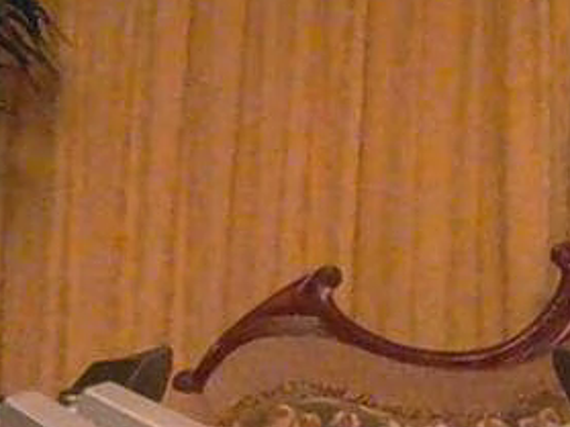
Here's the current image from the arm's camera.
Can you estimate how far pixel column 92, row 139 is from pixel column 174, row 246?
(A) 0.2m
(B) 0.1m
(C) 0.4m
C
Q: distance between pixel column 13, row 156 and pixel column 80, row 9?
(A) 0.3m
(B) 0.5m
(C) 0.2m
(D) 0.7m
B
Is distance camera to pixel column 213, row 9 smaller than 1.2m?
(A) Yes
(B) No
B
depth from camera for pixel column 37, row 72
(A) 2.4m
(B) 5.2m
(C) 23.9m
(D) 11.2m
A
